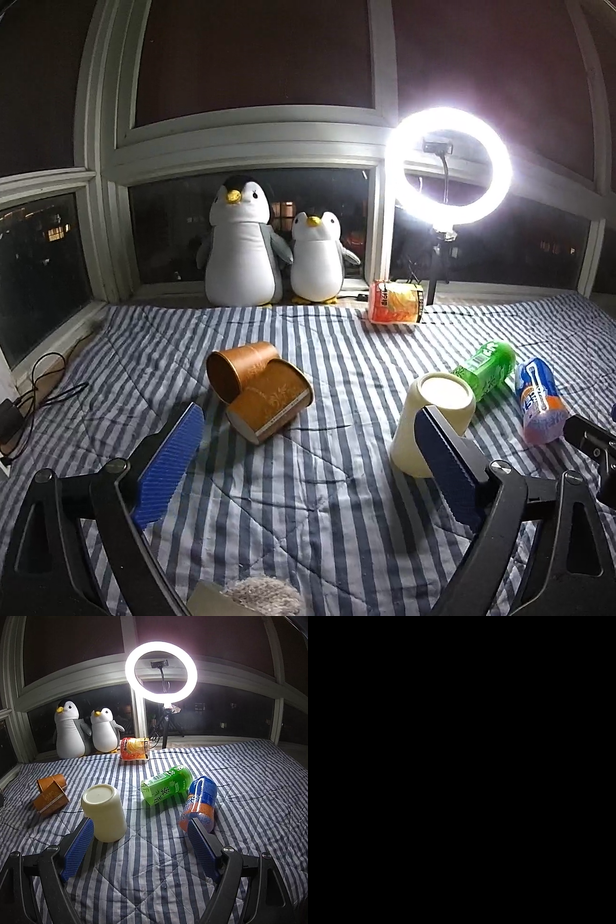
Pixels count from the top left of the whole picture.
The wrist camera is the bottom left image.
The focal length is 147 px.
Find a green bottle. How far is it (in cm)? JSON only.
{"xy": [166, 788], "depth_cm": 32.6}
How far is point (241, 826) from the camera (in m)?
0.249
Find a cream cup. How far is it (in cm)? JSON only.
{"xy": [105, 812], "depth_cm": 23.0}
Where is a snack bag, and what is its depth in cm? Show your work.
Position in the image: (135, 748)
Opposite edges: (120, 749), (149, 749)
Size in pixels = 149 - 120 = 29 px
Real size ≈ 10.1 cm
Depth = focal length * real size / size in pixels = 147 * 10.1 / 29 = 51.2 cm
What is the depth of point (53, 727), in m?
0.694
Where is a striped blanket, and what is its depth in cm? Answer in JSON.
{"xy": [246, 782], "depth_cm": 36.5}
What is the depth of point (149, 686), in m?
0.569
